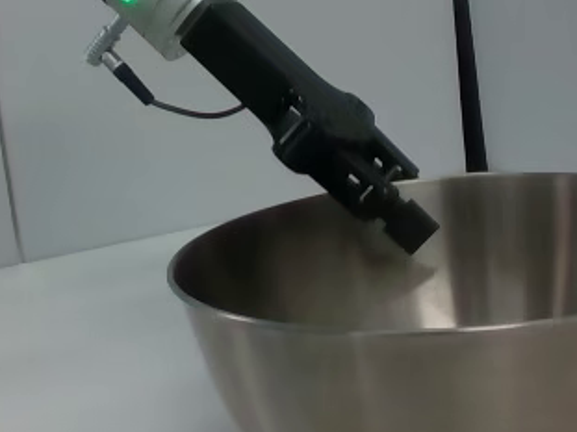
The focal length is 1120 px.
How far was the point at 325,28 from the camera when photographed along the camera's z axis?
0.937 m

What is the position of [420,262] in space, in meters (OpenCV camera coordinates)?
(0.065, 0.023, 0.570)

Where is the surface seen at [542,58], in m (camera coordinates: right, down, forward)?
(0.207, -0.130, 0.932)

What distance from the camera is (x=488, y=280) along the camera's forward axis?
1.843 feet

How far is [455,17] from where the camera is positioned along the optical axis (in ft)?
3.289

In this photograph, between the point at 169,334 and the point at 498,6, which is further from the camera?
the point at 498,6

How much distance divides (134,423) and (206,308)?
0.162 metres

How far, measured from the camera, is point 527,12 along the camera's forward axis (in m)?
0.934

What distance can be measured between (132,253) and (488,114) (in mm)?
358

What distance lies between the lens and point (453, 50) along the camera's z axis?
3.285ft

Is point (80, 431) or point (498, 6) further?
point (498, 6)

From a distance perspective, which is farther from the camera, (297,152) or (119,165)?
(119,165)

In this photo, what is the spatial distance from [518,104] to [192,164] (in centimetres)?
29.0

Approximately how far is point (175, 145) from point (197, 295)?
423 mm

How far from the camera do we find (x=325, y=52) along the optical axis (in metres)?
0.941

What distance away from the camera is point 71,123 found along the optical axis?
85.6 centimetres

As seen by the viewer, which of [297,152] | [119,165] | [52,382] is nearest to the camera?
[297,152]

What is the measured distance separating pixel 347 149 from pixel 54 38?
378 millimetres

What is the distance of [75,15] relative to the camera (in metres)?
0.840

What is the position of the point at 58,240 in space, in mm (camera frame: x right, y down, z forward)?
(-180, 19, 871)

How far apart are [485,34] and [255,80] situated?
50.3 centimetres

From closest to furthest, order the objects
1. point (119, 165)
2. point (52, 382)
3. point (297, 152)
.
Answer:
point (297, 152) < point (52, 382) < point (119, 165)

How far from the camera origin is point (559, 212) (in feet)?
1.785
